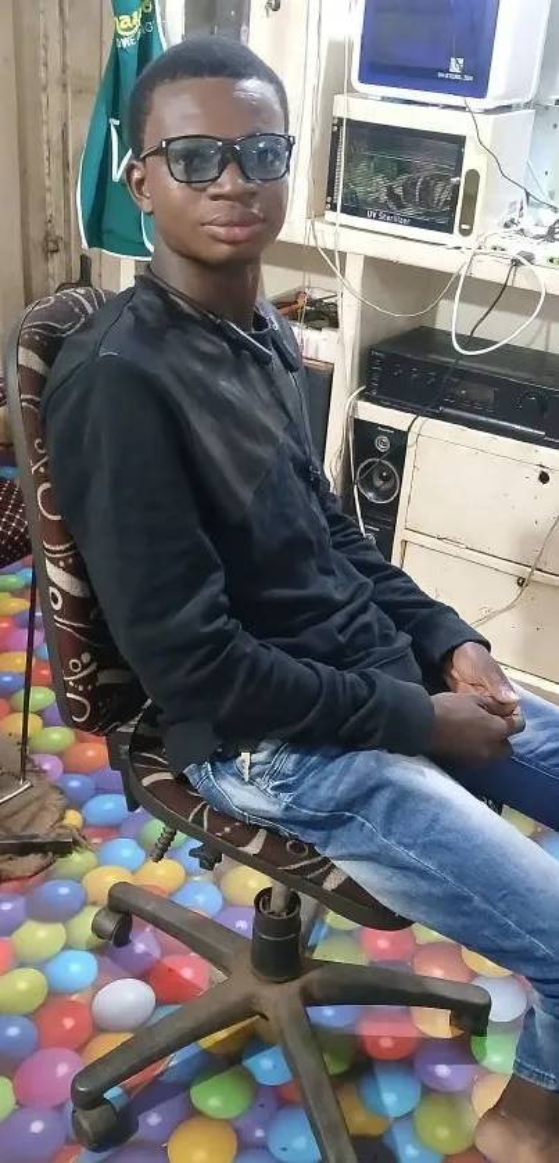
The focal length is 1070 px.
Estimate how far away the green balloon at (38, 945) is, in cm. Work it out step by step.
Edge pixels: (10, 941), (66, 941)
Actual size ≈ 7.7 cm
Size in the image = 66 − 10 = 56 px
Depth = focal length × actual size ÷ size in the image = 1070 × 7.7 ÷ 56 = 147.1 cm
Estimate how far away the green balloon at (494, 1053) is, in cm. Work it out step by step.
Edge pixels: (470, 1042), (517, 1042)
Actual size ≈ 5.9 cm
Size in the image = 517 − 470 = 47 px
Depth = focal length × actual size ÷ size in the image = 1070 × 5.9 ÷ 47 = 134.3 cm
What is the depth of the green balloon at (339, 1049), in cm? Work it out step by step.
Edge pixels: (333, 1030), (333, 1077)
Actual size ≈ 5.9 cm
Size in the image = 1077 − 1030 = 47 px
Depth = focal length × actual size ÷ size in the image = 1070 × 5.9 ÷ 47 = 134.3 cm
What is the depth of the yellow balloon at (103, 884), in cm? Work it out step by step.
Edge pixels: (87, 902), (126, 870)
Actual size ≈ 7.5 cm
Size in the image = √((126 − 87)² + (902 − 870)²) = 50 px
Depth = focal length × actual size ÷ size in the image = 1070 × 7.5 ÷ 50 = 160.5 cm
